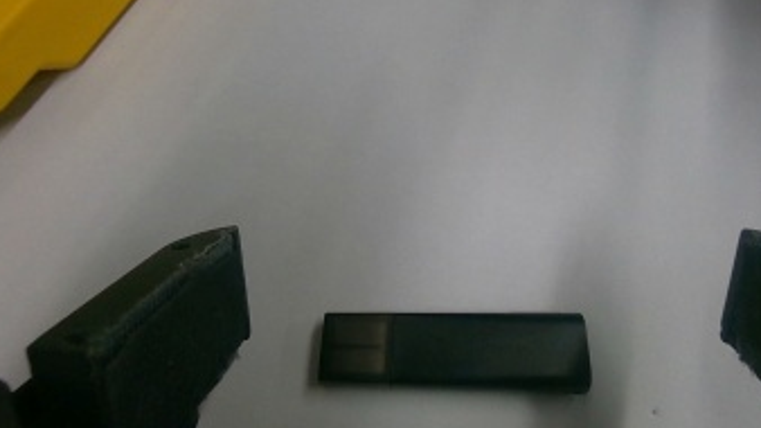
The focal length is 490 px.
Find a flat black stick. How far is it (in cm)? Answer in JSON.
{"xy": [453, 352], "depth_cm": 11.0}
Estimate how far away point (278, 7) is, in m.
0.166
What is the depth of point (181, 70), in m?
0.151
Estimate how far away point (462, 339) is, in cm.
11.1
